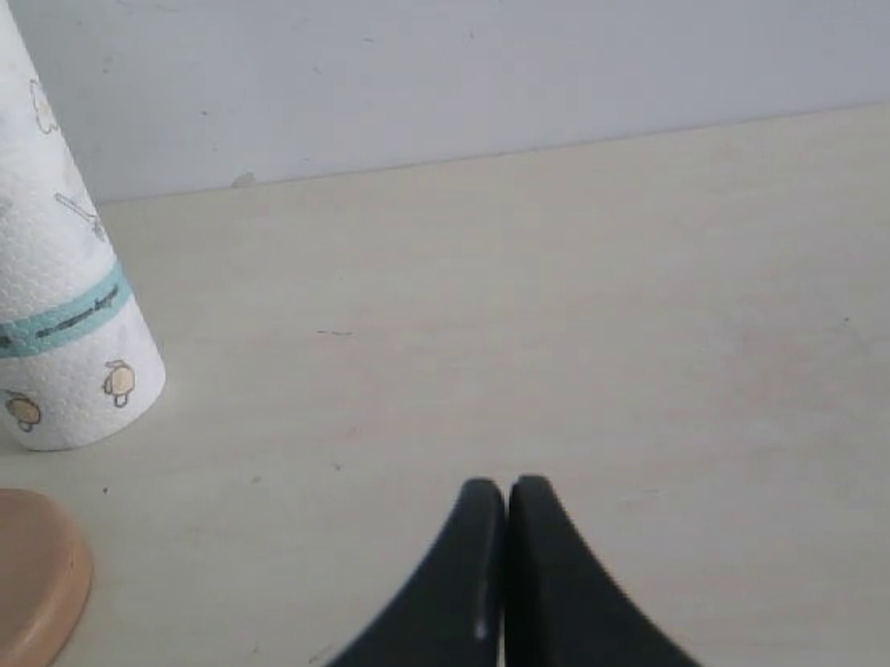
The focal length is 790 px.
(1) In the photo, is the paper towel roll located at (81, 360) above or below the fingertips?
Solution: In the photo, the paper towel roll located at (81, 360) is above the fingertips.
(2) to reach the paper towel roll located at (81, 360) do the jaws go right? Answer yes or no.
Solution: No
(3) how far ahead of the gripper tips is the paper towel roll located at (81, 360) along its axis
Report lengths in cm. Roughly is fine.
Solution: That'd be 27 cm.
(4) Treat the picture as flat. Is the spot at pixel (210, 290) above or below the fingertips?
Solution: The spot at pixel (210, 290) appears above the fingertips in the picture.
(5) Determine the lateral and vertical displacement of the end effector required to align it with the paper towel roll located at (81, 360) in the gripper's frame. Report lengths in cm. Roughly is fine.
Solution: Go 21 cm to the left and 8 cm down.
